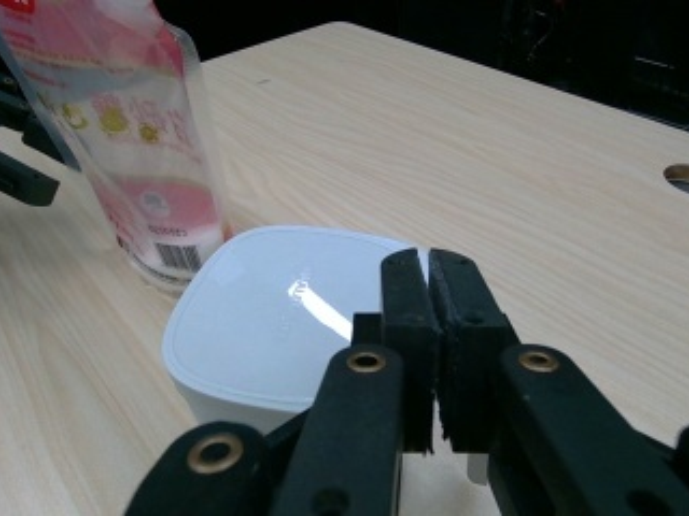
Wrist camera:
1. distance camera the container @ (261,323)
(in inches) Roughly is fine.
Estimated at 6 inches.
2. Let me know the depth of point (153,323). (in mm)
301 millimeters or so.
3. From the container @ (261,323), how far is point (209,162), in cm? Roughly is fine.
About 13 centimeters, straight-line.
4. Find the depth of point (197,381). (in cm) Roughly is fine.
Point (197,381) sits about 14 centimeters away.
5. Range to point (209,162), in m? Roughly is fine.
Roughly 0.25 meters.
